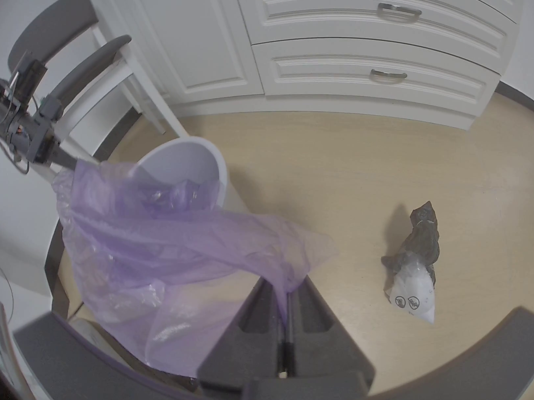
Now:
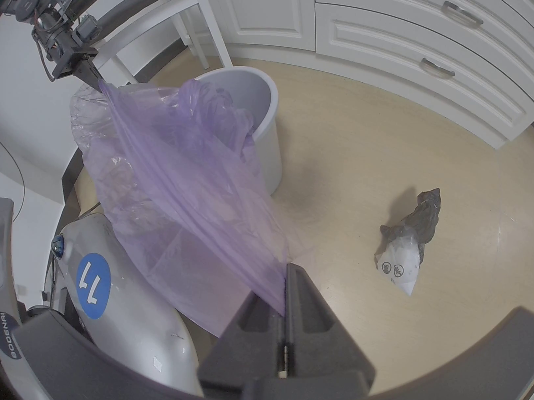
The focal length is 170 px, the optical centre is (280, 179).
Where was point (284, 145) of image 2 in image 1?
[256, 201]
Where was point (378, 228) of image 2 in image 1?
[379, 261]
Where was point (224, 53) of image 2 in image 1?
[172, 118]
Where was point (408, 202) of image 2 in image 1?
[401, 222]
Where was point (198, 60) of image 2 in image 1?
[153, 126]
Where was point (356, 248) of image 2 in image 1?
[362, 290]
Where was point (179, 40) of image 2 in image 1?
[132, 108]
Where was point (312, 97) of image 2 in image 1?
[272, 141]
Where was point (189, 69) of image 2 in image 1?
[147, 137]
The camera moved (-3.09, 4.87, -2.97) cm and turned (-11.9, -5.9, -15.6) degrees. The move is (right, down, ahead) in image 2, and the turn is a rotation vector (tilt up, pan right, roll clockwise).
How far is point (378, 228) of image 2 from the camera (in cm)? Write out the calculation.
In image 1: (379, 261)
Lens distortion: too large to triangulate
Depth by eye ≈ 35.3 cm
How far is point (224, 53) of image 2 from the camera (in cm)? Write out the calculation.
In image 1: (172, 118)
Lens distortion: too large to triangulate
Depth by eye ≈ 42.4 cm
